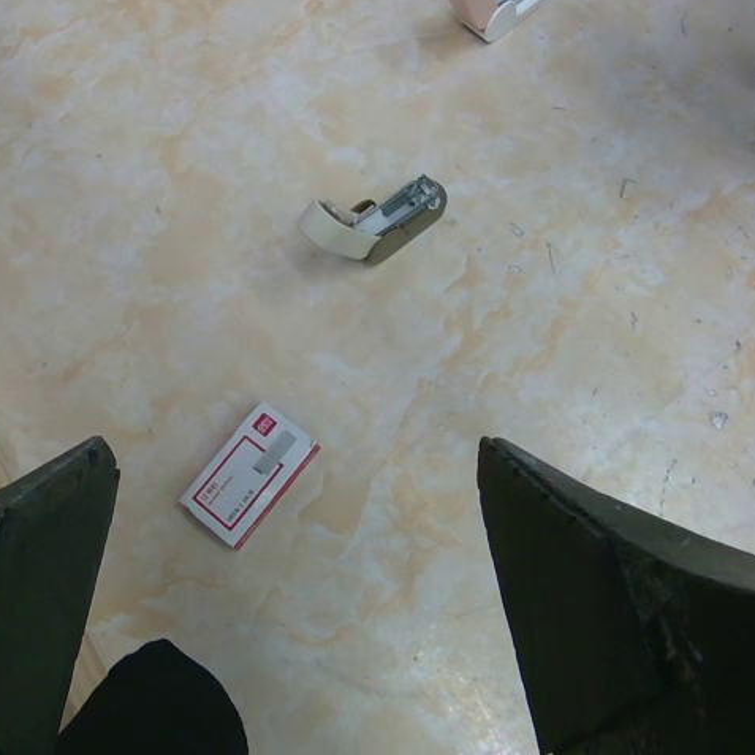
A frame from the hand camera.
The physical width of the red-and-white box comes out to 40 millimetres.
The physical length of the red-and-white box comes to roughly 68 millimetres.
